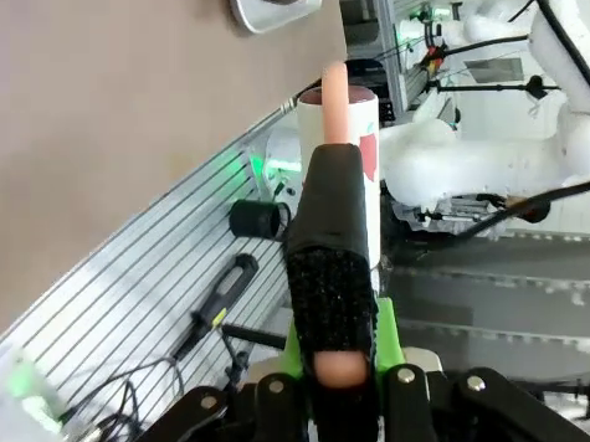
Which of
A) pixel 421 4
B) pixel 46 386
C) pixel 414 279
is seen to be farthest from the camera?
pixel 414 279

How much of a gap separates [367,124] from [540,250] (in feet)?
13.33

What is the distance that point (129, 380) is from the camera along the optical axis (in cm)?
68.3

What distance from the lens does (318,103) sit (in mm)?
204

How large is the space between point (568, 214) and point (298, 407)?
4291mm

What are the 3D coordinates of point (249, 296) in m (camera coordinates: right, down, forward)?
(-0.101, 0.162, 0.957)

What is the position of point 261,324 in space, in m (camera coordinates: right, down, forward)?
(-0.080, 0.240, 1.020)

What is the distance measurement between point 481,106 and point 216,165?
314.3cm

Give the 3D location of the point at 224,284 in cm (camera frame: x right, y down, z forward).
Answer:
(-14.2, 12.7, 87.8)

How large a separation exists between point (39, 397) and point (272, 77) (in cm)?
62.9

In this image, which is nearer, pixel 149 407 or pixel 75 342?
pixel 75 342

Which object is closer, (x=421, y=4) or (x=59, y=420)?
(x=59, y=420)

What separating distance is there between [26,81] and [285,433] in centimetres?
42.2

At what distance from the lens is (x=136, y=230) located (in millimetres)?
695

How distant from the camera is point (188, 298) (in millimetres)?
811

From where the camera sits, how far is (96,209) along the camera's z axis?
1.530 feet

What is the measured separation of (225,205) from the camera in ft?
2.94

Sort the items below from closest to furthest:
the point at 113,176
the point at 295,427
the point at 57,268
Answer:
the point at 295,427 → the point at 57,268 → the point at 113,176

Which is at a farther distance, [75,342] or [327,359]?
[75,342]

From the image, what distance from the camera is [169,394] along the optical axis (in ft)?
2.50

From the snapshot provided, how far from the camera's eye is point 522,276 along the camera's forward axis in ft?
11.32

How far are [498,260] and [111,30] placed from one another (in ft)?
12.60

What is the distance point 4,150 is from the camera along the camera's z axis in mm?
360
